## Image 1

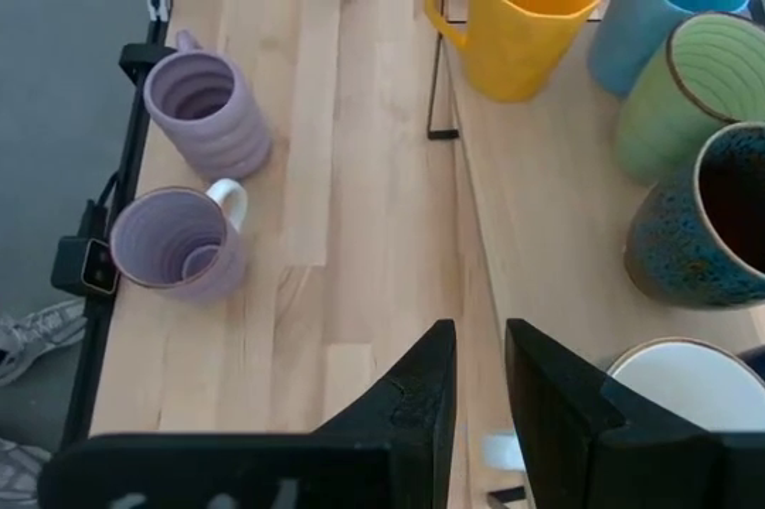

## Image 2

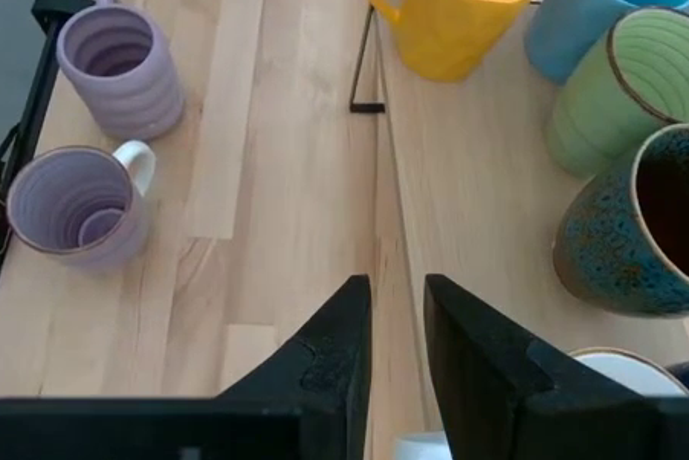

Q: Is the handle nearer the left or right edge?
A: left
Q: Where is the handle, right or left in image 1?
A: left
